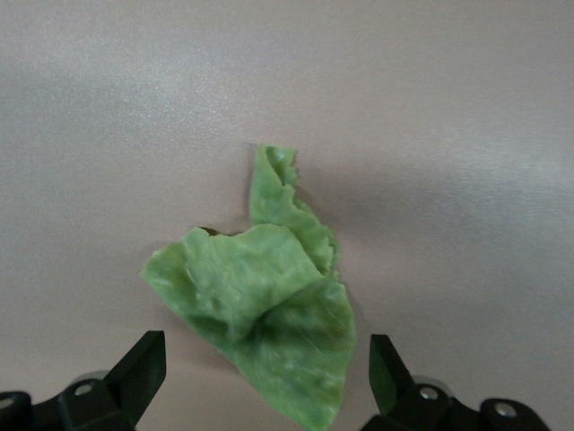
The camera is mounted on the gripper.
**Question:** How much is the distance from the point at <306, 415> to the point at <425, 252>? I need it in mm.
**Answer:** 99 millimetres.

**Question:** Tell me the distance from the viewpoint to the leaf located at <269, 310>. I need it in mm.
**Answer:** 168 millimetres.

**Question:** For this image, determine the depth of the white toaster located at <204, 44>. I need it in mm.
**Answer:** No white toaster visible.

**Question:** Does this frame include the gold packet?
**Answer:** No.

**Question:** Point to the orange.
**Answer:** Not found.

**Question:** If you measured straight from the point at <347, 356> to the point at <289, 194> with a ruler, what would you get? I need it in mm.
**Answer:** 84 millimetres.

